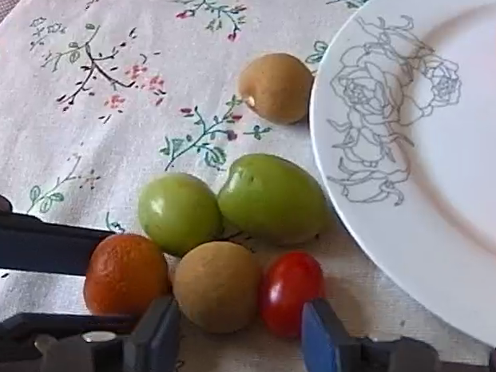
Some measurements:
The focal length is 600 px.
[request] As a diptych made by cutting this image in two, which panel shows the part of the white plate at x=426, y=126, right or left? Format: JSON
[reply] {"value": "right"}
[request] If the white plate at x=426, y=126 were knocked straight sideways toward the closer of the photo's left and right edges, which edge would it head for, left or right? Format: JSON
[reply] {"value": "right"}
